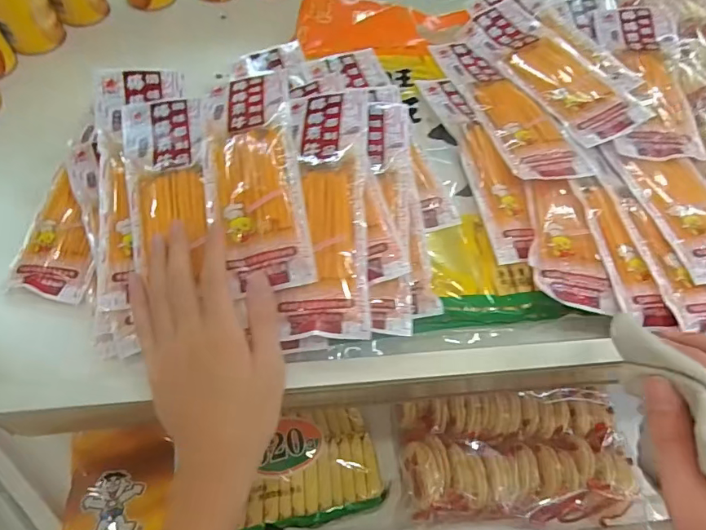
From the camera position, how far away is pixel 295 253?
1.164 feet

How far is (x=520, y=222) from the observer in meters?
0.41

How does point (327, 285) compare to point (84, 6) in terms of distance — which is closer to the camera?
point (327, 285)

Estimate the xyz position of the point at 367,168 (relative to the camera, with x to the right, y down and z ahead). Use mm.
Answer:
(12, -81, 388)

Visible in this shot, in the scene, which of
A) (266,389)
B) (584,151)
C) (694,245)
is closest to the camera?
(266,389)

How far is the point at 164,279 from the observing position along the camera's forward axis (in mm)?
337

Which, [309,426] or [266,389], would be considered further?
[309,426]

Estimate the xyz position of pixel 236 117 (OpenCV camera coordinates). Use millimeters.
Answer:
(-104, -131, 411)

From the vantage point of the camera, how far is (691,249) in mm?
391

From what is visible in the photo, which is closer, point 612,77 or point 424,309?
point 424,309

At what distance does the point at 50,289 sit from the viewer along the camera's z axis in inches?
15.71

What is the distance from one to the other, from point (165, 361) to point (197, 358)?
2.7cm

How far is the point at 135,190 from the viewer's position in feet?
1.30

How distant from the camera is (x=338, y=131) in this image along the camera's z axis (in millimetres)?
397

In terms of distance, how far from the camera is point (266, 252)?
0.36 metres

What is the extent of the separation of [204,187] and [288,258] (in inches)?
4.02

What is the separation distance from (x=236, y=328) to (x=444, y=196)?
0.23 m

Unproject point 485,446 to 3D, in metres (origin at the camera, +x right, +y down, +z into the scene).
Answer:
(0.163, 0.223, 0.569)

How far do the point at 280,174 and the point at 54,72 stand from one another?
0.42 meters

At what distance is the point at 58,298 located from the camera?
398 millimetres

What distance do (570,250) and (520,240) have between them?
4.1 centimetres

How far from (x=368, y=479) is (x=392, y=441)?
3.24 inches

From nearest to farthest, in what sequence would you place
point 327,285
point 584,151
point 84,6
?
point 327,285
point 584,151
point 84,6
